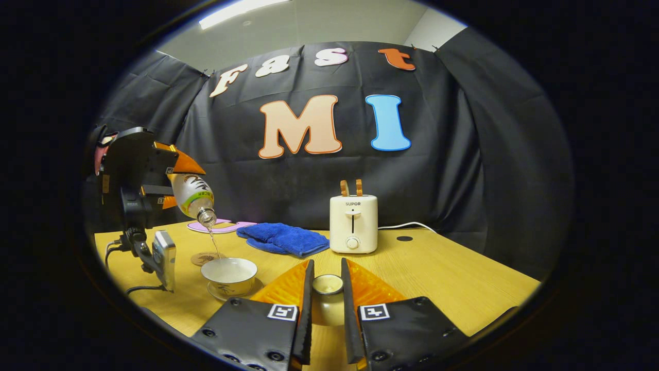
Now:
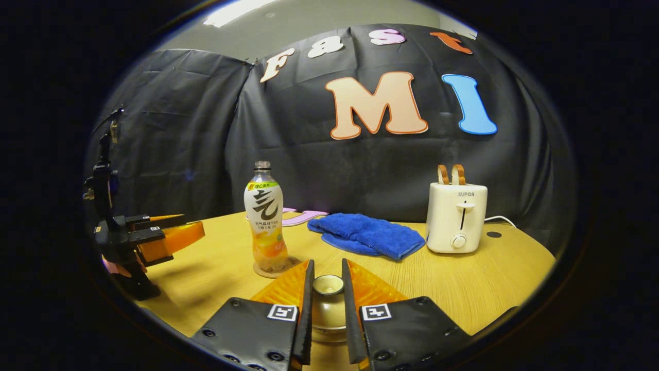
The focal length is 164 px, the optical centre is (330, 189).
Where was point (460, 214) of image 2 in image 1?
[349, 220]
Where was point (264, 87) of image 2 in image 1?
[212, 102]
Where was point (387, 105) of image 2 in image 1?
[308, 128]
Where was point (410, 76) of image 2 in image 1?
[334, 99]
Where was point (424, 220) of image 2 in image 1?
hidden
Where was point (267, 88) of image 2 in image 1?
[214, 104]
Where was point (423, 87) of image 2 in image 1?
[345, 109]
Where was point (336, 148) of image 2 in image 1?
[264, 166]
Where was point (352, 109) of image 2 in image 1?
[278, 131]
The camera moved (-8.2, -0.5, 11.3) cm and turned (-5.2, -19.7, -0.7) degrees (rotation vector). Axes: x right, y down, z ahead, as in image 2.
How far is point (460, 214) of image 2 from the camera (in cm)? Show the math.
Same point in image 1: (349, 220)
Lens distortion: too large to triangulate
Depth ≈ 26.2 cm
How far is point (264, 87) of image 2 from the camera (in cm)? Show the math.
Same point in image 1: (212, 102)
Lens distortion: too large to triangulate
Depth ≈ 82.9 cm
